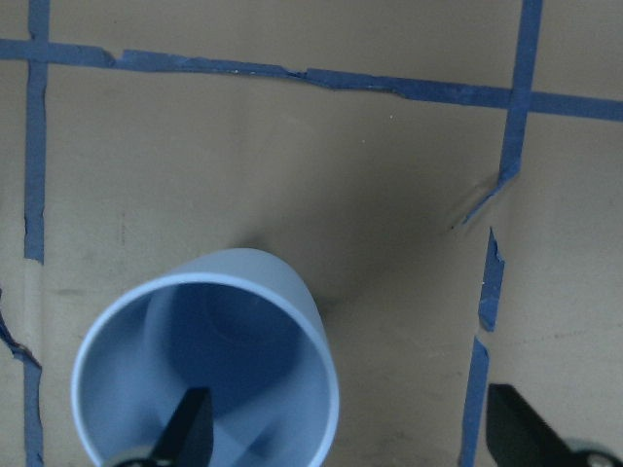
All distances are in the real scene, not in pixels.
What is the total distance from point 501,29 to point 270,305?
6.94 inches

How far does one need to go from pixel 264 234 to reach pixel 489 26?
148mm

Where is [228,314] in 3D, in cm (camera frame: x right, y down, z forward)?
(-4.6, 4.3, 23.1)

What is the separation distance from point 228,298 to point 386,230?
0.088 meters

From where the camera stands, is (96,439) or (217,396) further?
(217,396)

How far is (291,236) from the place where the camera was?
22.8cm

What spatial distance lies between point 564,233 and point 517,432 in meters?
0.139

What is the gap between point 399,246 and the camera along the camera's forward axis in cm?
23.0

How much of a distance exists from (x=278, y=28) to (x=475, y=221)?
13.5 centimetres

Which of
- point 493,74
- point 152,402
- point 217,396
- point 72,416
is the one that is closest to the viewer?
point 152,402

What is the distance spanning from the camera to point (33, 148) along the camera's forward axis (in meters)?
0.221

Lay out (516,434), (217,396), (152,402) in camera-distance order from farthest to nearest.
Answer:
(217,396) > (152,402) > (516,434)

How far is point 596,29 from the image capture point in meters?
0.215

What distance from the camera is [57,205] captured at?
0.739 ft

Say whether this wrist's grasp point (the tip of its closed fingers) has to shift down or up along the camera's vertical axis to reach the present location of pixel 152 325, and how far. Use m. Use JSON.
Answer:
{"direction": "up", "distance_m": 0.022}

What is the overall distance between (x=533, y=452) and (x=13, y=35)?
0.270m

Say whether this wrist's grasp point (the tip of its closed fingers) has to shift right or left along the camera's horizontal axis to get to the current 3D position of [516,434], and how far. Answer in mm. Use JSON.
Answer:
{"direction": "right", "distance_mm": 44}

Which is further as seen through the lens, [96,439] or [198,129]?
[198,129]

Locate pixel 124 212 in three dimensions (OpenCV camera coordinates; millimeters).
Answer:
(-97, -9, 226)

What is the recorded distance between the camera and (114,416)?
0.144 metres

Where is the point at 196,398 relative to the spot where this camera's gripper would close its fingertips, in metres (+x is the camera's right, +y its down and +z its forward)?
(-0.048, -0.009, -0.023)

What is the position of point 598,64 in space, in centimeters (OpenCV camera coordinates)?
(13.7, -8.1, 21.8)

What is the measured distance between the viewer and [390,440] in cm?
24.5

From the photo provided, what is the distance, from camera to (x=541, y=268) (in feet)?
0.761

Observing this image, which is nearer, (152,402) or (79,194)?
(152,402)

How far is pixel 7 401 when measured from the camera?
9.45 inches

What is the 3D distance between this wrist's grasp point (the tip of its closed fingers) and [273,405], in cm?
4.2
